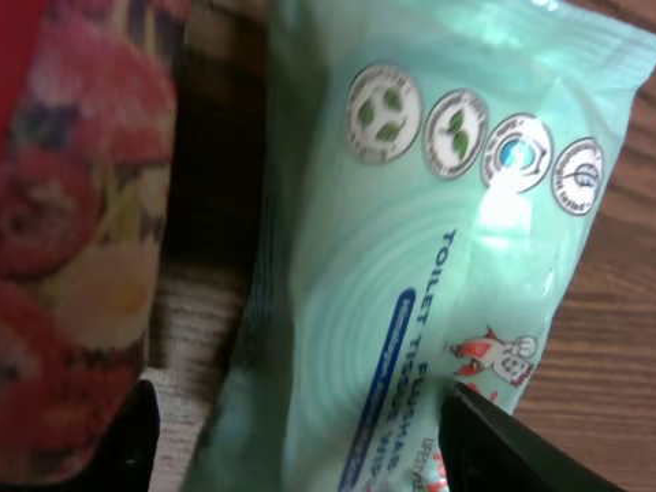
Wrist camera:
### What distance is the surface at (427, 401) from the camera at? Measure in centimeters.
9.0

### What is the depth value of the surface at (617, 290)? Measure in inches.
5.2

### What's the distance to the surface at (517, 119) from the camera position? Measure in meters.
0.080

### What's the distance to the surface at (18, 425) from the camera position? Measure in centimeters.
4.4

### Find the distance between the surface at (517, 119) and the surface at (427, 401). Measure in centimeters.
5.6

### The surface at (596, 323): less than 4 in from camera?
No.

